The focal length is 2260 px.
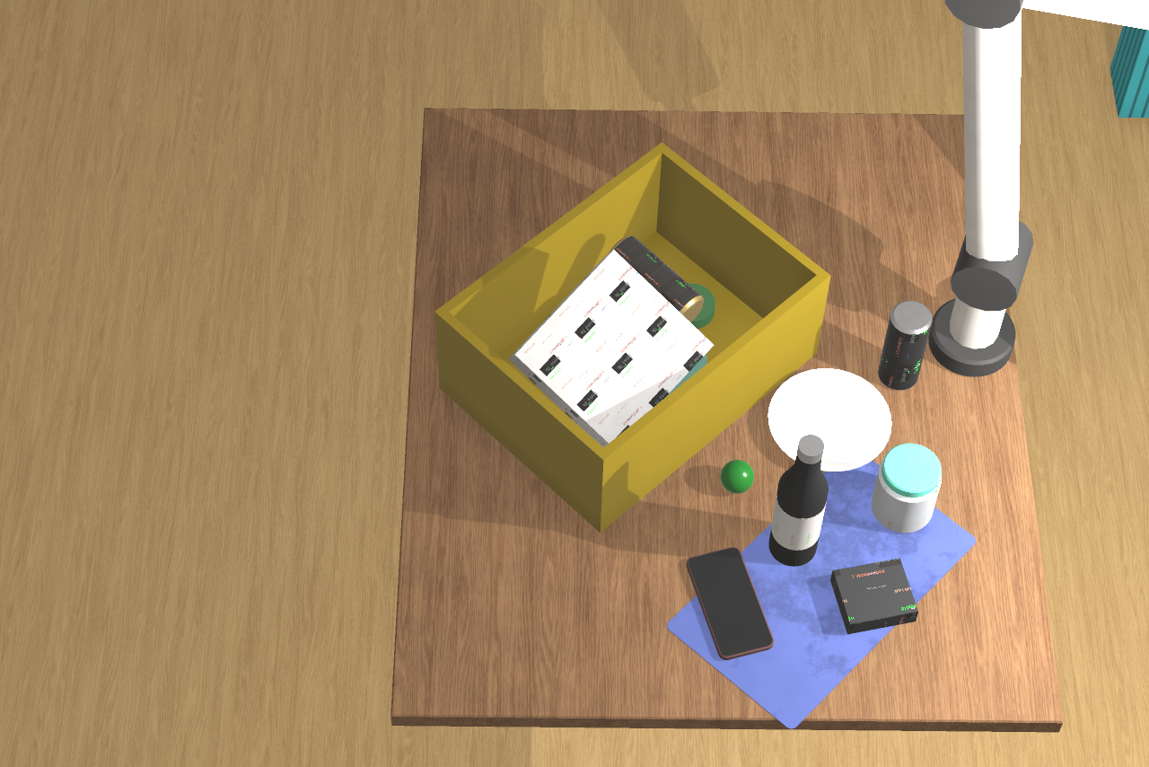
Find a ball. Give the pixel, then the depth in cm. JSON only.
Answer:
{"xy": [737, 476], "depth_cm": 282.9}

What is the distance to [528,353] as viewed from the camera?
9.040ft

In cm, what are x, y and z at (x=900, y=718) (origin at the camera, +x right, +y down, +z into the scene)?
(38.8, 39.8, 268.8)

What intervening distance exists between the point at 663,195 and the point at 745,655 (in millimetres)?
653

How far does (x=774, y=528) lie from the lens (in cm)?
276.5

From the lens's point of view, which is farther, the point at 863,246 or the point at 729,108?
the point at 729,108

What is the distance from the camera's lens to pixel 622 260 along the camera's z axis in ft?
9.103

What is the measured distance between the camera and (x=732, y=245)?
296.0 centimetres

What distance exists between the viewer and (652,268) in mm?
2909

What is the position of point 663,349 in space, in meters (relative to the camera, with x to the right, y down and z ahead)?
(0.110, -0.041, 2.775)

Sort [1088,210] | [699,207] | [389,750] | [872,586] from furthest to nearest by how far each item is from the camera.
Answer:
[1088,210]
[389,750]
[699,207]
[872,586]

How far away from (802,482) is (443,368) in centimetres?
51.0

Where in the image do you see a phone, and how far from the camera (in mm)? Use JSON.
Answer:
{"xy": [730, 603], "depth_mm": 2761}

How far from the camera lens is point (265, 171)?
14.305ft

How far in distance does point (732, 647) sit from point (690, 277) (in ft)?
1.847

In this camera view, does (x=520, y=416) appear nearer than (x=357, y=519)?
Yes

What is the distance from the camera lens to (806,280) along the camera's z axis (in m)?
2.871

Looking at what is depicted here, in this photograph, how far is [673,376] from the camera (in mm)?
2774

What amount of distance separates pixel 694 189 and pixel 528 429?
403mm
